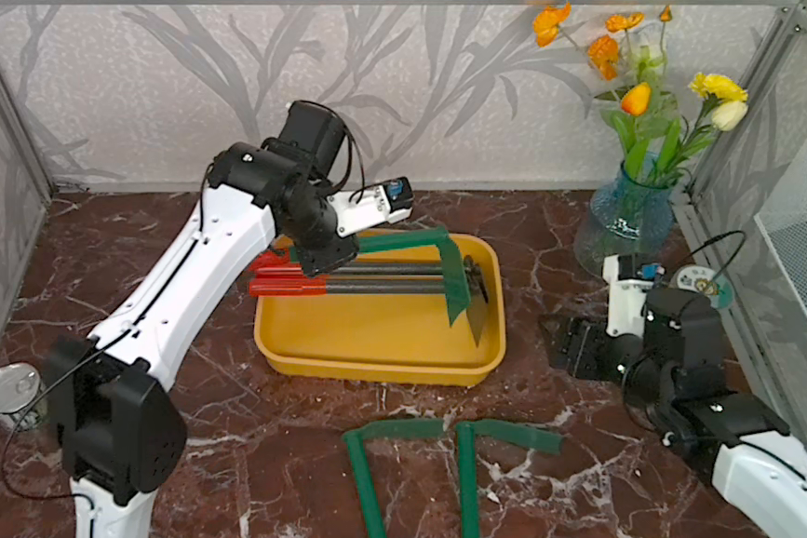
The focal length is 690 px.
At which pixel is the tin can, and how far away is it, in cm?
(14, 392), 91.9 cm
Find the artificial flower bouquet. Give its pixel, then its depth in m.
(657, 135), 0.958 m
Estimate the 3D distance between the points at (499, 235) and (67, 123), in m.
0.764
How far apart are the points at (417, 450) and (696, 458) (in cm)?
39.7
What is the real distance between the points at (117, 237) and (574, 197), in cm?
80.8
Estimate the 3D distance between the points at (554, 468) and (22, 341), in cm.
78.9
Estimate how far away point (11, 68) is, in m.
1.076
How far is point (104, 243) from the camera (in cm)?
116.2
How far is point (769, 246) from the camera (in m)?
0.888
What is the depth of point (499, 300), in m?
0.994
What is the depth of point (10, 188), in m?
1.181
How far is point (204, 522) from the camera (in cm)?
86.5
